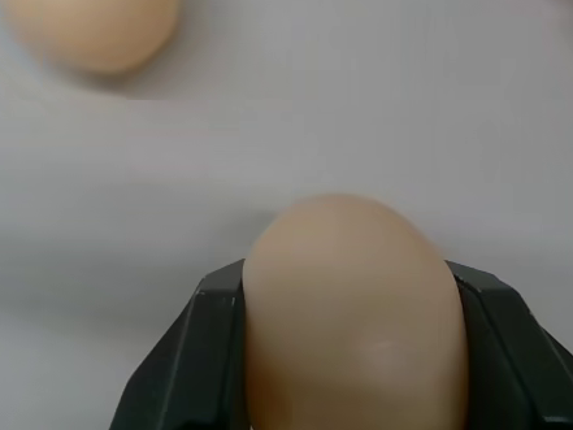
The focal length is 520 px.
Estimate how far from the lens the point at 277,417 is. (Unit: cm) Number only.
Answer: 7.3
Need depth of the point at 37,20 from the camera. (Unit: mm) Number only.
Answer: 103
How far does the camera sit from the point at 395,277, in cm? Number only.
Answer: 7.4
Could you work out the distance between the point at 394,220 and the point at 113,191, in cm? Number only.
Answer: 5.9
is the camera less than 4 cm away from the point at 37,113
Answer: No
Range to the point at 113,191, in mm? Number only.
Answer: 108
